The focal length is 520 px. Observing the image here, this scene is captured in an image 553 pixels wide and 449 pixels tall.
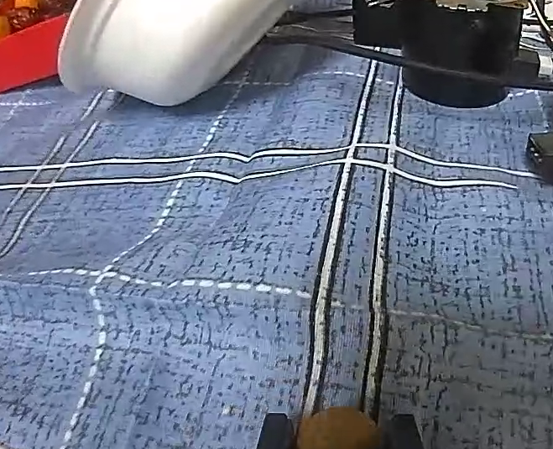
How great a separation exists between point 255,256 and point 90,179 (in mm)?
105

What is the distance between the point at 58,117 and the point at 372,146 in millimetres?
185

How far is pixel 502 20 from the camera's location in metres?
0.206

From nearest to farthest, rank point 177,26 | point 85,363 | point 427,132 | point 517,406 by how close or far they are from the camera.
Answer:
point 517,406, point 85,363, point 177,26, point 427,132

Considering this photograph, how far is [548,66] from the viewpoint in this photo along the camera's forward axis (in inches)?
8.87

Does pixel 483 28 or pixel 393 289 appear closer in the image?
pixel 393 289

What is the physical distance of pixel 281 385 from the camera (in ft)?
0.436

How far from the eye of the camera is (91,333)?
0.517ft

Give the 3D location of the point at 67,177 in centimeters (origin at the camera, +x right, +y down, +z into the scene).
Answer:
(-9.9, -2.5, 23.2)

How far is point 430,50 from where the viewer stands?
0.222m

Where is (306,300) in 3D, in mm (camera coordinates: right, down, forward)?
(9, 21, 146)

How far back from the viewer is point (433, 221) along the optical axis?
177 mm

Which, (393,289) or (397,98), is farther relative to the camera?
(397,98)

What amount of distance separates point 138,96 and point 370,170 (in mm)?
117

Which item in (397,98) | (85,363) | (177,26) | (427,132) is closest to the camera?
(85,363)

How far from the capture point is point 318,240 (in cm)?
16.9

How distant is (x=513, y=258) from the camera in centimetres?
15.6

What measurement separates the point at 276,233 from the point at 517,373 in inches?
3.52

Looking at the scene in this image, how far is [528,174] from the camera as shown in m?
0.189

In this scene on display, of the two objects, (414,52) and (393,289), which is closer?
(393,289)

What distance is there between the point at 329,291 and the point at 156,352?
5.4cm

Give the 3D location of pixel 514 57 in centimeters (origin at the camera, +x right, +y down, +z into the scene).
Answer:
(11.1, -8.4, 22.1)
